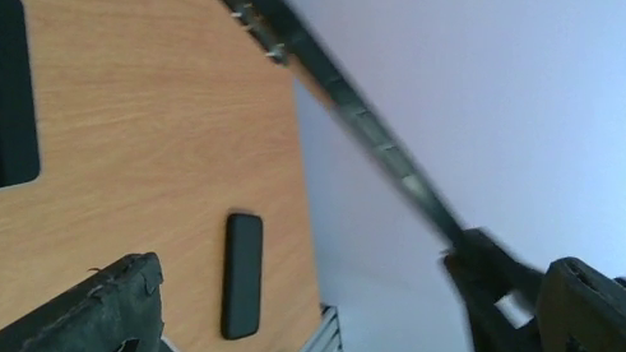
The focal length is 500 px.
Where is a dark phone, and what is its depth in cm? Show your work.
Position in the image: (244, 227)
Endpoints: (239, 338), (246, 213)
Apparent size = √((246 − 239)² + (338 − 213)²) = 125 px
Physical size ≈ 15.0 cm
Distance = focal length × physical size / apparent size = 500 × 15.0 / 125 = 60.0 cm
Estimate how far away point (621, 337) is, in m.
0.067
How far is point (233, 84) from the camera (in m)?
0.676
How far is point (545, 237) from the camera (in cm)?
78.3
